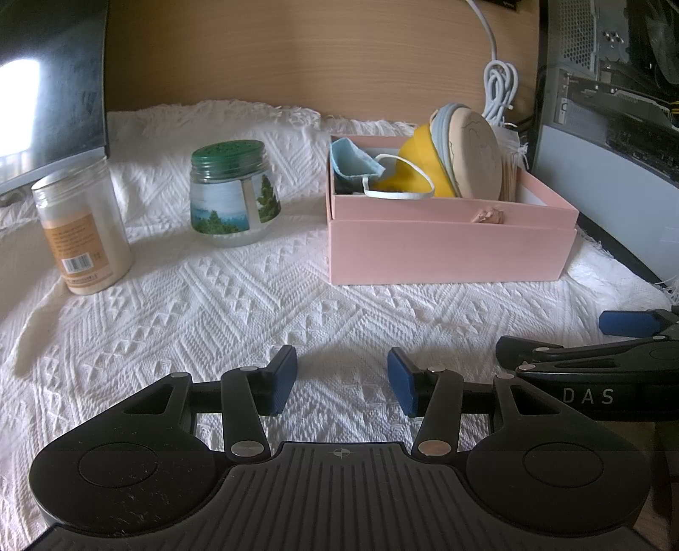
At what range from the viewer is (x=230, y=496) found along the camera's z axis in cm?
4.5

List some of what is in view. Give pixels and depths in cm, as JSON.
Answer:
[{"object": "wooden wall", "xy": [297, 55], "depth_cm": 33.4}, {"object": "sunlit white woven cloth", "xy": [212, 305], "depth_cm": 20.4}]

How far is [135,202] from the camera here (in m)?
0.315

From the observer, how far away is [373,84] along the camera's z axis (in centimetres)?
36.3

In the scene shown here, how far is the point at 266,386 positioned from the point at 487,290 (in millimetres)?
184

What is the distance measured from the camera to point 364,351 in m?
0.177

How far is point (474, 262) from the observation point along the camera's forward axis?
215 mm

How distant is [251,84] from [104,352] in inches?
14.31

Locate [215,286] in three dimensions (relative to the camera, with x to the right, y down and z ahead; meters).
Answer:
(-0.089, 0.003, 0.221)

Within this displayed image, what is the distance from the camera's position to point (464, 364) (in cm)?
16.5

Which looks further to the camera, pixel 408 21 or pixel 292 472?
pixel 408 21

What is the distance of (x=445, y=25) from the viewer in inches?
12.03

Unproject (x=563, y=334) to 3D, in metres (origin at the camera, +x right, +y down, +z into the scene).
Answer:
(0.158, 0.037, 0.178)

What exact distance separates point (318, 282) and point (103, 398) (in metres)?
0.166

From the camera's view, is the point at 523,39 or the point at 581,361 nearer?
the point at 581,361

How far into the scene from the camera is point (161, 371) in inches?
6.26

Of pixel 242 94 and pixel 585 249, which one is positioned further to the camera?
pixel 242 94

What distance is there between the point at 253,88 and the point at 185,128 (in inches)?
4.12
